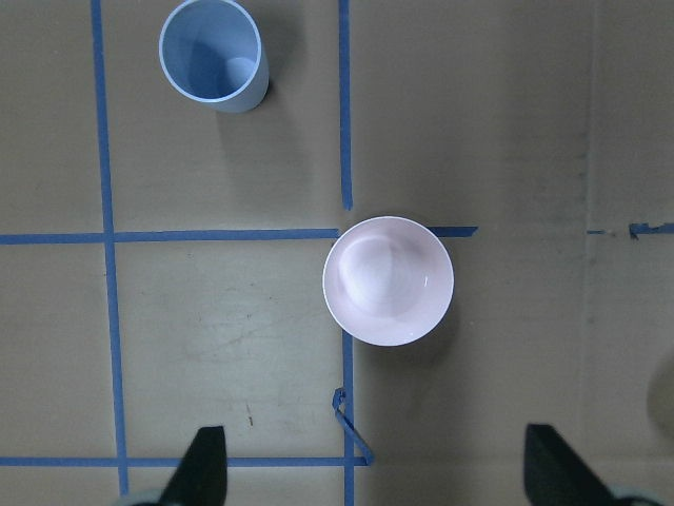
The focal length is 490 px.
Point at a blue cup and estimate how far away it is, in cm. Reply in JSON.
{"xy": [212, 50], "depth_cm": 44.2}
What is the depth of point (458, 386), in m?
0.50
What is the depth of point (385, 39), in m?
0.46
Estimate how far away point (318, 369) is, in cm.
49.8
